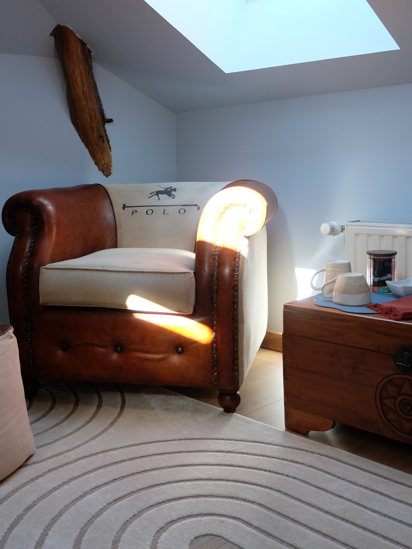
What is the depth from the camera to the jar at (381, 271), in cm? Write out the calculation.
Edge pixels: (381, 249), (381, 293)
Physical size parallel to the image plane ~ 15.0 cm
Apparent size = 293 - 249 = 44 px
Focal length ~ 600 px
Distance from the camera = focal length * physical size / apparent size = 600 * 15.0 / 44 = 204.5 cm
